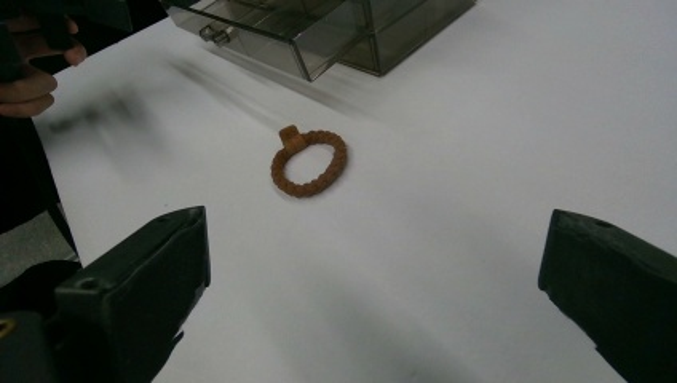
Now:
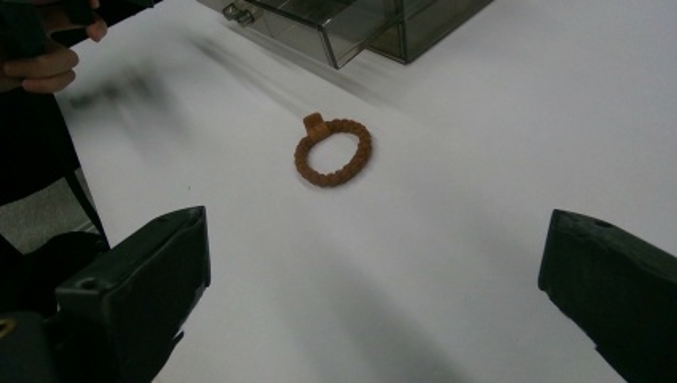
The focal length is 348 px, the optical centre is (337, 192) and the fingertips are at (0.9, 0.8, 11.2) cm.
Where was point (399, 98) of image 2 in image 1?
[374, 108]
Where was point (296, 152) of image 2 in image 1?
[272, 165]
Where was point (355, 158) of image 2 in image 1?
[330, 168]
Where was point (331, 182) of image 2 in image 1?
[307, 192]
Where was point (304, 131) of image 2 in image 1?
[280, 144]
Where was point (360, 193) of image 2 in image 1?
[337, 202]
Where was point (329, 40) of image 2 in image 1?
[301, 54]
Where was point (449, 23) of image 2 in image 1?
[420, 36]
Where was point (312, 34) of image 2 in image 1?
[284, 48]
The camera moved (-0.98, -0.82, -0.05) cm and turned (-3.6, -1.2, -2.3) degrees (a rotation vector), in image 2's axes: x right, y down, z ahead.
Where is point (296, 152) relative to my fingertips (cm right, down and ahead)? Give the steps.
Match in image 1: (272, 165)
Lens distortion: small
Corrected for the turn = (272, 165) rotated by (3.6, 1.2, 2.3) degrees = (281, 141)
Shift in x = 281 - 296 = -15 px
Pixels from centre = 281 - 337 = -56 px
Depth = (focal length × move right - pixels from centre × move ahead) / shift = (348 × (-0.98) - (-56) × (-0.05)) / (-15) = (-341.04 - 2.8) / (-15) = -343.84 / (-15) = 22.9 cm
Right of the camera = (x - centre x) × depth / focal length = (296 - 337) × 22.9 / 348 = -2.7 cm
Down from the camera = (y - centre y) × depth / focal length = (152 - 192) × 22.9 / 348 = -2.6 cm
Offset = (right, down, depth) - fingertips = (-2.7, -2.6, 22.9) - (0.9, 0.8, 11.2) = (-3.6, -3.4, 11.7) cm
Between the fingers? no
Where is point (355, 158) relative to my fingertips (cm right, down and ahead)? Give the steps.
Match in image 1: (330, 168)
Lens distortion: small
Corrected for the turn = (330, 168) rotated by (3.6, 1.2, 2.3) degrees = (339, 146)
Shift in x = 339 - 355 = -16 px
Pixels from centre = 339 - 337 = 2 px
Depth = (focal length × move right - pixels from centre × move ahead) / shift = (348 × (-0.98) - 2 × (-0.05)) / (-16) = (-341.04 - (-0.1)) / (-16) = -340.94 / (-16) = 21.3 cm
Right of the camera = (x - centre x) × depth / focal length = (355 - 337) × 21.3 / 348 = 1.1 cm
Down from the camera = (y - centre y) × depth / focal length = (158 - 192) × 21.3 / 348 = -2.1 cm
Offset = (right, down, depth) - fingertips = (1.1, -2.1, 21.3) - (0.9, 0.8, 11.2) = (0.2, -2.9, 10.1) cm
Between the fingers? no
